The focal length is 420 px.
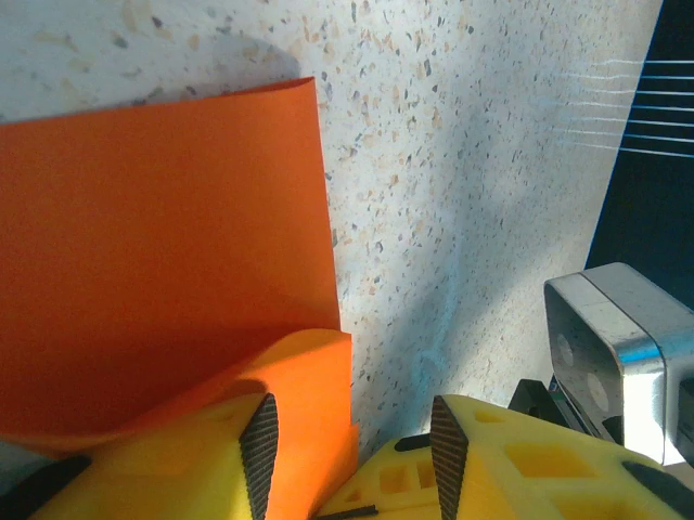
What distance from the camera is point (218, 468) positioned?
61 mm

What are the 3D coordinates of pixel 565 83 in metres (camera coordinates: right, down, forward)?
(0.124, -0.100, 0.237)

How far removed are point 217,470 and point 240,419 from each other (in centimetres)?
1.5

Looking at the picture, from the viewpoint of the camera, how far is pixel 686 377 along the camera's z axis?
0.304 ft

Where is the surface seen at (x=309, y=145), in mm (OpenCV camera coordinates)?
(-7, -23, 84)

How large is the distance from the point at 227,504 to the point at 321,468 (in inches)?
2.67

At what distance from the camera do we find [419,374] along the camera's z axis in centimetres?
17.6

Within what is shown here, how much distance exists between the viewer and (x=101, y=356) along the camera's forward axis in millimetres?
62

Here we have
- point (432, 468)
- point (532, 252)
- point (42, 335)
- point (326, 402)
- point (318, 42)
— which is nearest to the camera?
point (42, 335)

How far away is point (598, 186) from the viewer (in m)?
0.446

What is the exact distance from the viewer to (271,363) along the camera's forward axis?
88mm

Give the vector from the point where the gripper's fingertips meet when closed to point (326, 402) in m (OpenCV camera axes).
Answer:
(-0.007, 0.004, 0.019)

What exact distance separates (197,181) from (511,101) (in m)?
0.153

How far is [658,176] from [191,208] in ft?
2.156

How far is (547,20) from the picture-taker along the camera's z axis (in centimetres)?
18.5

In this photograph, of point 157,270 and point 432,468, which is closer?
point 157,270

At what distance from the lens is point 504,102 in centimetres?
17.0

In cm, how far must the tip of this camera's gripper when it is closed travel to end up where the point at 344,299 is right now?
3.3

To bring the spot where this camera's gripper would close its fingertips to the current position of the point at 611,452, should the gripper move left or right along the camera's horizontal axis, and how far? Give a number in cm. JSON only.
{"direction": "right", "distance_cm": 4.0}

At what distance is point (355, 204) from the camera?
0.355 ft

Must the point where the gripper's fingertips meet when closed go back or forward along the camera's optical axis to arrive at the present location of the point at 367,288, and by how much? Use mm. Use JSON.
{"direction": "forward", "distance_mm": 31}

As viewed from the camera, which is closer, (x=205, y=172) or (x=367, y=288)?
(x=205, y=172)

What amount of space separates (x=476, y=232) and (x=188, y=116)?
0.146 m

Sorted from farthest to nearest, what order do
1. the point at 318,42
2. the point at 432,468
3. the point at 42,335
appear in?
the point at 432,468 → the point at 318,42 → the point at 42,335

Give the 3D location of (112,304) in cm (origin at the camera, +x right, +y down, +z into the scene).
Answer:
(-3.4, 0.7, 6.2)

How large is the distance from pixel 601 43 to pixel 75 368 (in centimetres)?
34.5
